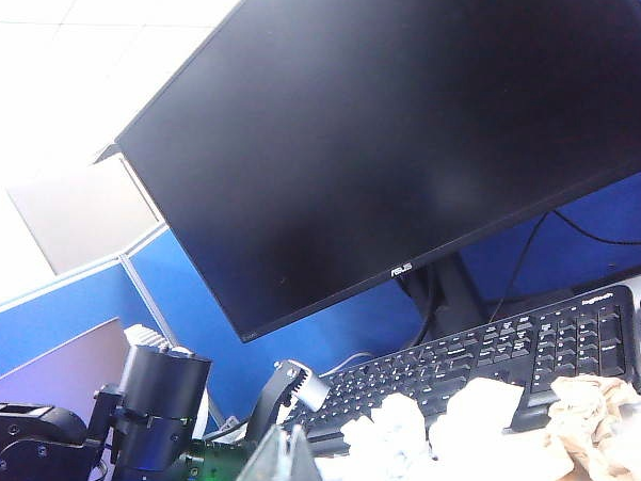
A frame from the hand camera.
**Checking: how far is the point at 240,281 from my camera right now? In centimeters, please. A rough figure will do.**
approx. 68cm

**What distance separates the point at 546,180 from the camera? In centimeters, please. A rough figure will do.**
approx. 45cm

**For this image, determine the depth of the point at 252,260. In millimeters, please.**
approx. 661mm

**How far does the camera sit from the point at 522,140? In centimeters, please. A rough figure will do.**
approx. 45cm

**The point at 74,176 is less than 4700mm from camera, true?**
yes

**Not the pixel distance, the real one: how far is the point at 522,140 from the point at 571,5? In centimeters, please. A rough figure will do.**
approx. 11cm

